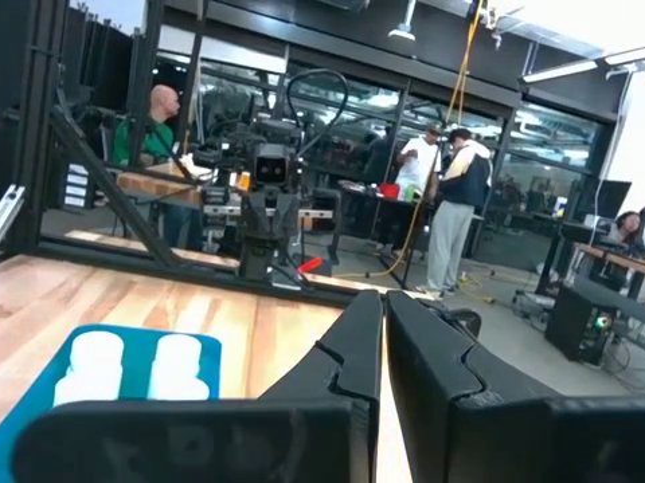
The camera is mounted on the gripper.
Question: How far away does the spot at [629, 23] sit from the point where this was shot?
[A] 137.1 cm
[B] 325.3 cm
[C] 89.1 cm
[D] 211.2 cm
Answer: B

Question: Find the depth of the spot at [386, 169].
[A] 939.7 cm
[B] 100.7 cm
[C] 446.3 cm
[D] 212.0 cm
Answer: C

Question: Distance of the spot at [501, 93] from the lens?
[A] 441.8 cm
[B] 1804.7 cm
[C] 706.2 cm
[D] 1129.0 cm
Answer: A

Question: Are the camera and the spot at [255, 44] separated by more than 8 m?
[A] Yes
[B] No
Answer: B

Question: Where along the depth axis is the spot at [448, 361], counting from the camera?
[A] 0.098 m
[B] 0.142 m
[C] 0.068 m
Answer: C

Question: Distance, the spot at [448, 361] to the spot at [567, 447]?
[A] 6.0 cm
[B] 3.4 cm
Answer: B

